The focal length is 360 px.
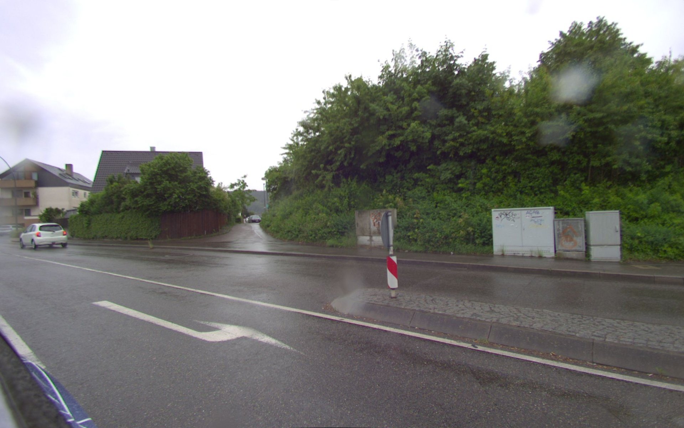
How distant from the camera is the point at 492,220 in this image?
12.8 meters

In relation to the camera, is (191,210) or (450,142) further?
(191,210)

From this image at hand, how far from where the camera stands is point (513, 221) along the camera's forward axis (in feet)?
38.6

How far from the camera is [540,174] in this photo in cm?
1408

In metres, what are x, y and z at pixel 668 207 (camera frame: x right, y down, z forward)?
(11.12, -0.19, 11.93)

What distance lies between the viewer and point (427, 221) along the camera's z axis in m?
13.8

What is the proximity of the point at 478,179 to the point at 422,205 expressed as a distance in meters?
2.76

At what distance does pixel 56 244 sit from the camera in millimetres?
20861

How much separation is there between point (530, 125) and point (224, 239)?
17.1 meters

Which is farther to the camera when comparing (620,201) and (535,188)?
(535,188)

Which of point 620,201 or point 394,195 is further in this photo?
point 394,195

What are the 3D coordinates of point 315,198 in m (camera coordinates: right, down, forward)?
(-1.26, -0.80, 20.82)

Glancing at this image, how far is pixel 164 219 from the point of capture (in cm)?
2272

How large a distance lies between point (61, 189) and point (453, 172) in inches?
2498

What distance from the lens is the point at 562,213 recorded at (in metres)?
12.4

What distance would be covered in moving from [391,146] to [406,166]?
2.29 meters

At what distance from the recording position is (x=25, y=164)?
2160 inches

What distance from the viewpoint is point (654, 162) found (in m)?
13.2

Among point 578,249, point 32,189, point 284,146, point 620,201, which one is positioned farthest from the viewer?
point 32,189

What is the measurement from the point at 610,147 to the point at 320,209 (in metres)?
12.6

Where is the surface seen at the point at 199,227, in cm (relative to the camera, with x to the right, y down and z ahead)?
(-904, 91, 2342)

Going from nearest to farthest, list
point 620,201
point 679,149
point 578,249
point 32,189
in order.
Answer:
point 578,249 → point 620,201 → point 679,149 → point 32,189

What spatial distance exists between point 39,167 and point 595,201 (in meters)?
70.4
